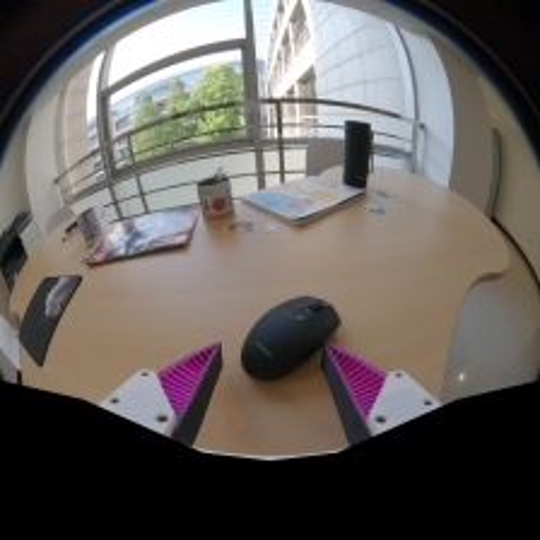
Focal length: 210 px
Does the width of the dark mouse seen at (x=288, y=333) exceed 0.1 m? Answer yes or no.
No
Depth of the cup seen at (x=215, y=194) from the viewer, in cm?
39.0 cm
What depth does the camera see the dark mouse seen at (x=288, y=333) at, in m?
0.176 m
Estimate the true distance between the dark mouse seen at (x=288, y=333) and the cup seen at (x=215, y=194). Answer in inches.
12.6 in
